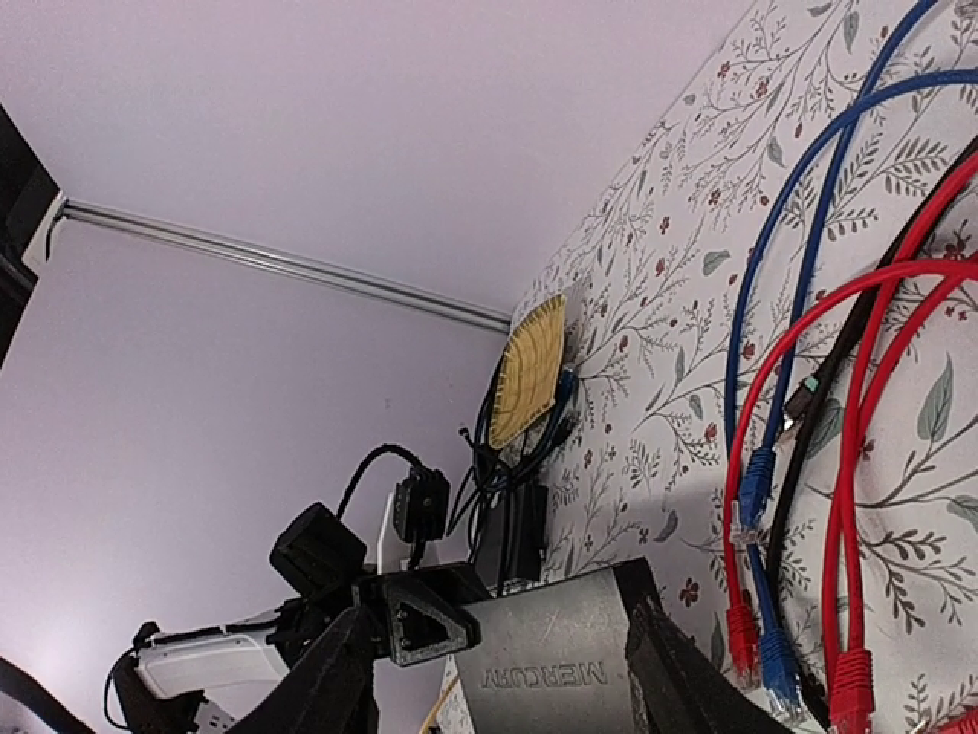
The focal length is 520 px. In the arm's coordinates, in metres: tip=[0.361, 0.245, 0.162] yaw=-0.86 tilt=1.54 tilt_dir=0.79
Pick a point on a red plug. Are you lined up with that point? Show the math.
Red plug: at (850, 702)
Where the gripper would land if it went straight down: (923, 638)
Error right in the image ≈ -0.014 m
Error up in the image ≈ -0.013 m
Image right, in the arm's axes = (cos(yaw), sin(yaw)) = (cos(-0.86), sin(-0.86)) = (0.652, -0.758)
Image up, in the arm's axes = (-sin(yaw), cos(yaw)) = (0.758, 0.652)
Move = error right × image right + error up × image up = -0.014 × (0.652, -0.758) + (-0.013) × (0.758, 0.652) = (-0.019, 0.002) m
Goal = tip + move = (0.361, 0.245) + (-0.019, 0.002) = (0.342, 0.247) m
Distance to move = √((-0.019)² + 0.002²) = 0.019 m
Lined up (within 0.02 m)? 0.019 < 0.02, so yes
